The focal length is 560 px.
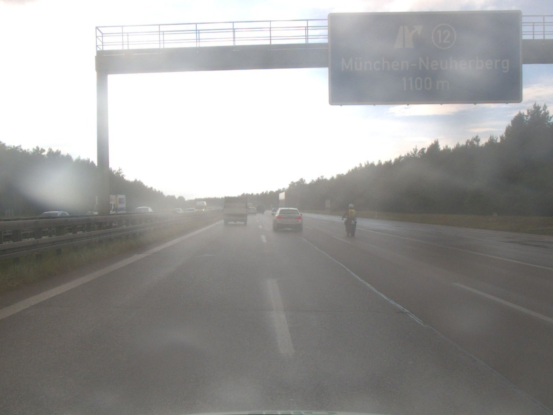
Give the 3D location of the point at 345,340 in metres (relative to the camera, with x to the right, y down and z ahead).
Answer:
(0.82, 1.51, 6.69)

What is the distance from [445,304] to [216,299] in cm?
379

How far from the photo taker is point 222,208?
4513cm

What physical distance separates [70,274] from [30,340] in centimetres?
639

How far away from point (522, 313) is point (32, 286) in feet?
28.4

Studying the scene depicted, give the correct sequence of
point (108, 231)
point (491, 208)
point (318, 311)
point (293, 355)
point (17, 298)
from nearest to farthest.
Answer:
point (293, 355) → point (318, 311) → point (17, 298) → point (108, 231) → point (491, 208)

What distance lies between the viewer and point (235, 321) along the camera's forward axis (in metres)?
7.60

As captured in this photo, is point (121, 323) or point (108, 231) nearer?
point (121, 323)

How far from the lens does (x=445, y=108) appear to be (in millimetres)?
22876

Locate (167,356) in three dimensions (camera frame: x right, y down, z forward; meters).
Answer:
(-1.15, 1.50, 5.86)

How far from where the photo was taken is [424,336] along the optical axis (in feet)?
22.5

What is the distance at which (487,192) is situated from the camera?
155 feet

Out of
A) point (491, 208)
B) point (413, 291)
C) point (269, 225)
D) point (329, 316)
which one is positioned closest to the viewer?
point (329, 316)

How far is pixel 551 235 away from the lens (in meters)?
34.1

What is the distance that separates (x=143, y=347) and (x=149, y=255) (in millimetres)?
12083

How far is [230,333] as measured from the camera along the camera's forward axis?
6.91m

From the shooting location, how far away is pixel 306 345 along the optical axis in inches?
259

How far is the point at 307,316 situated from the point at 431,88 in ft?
54.8

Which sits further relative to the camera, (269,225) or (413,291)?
(269,225)

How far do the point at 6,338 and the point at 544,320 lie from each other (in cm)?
723

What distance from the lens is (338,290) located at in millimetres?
10778

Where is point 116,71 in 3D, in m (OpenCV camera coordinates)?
(-6.50, -5.27, 22.53)

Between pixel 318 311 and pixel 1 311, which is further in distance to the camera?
pixel 318 311
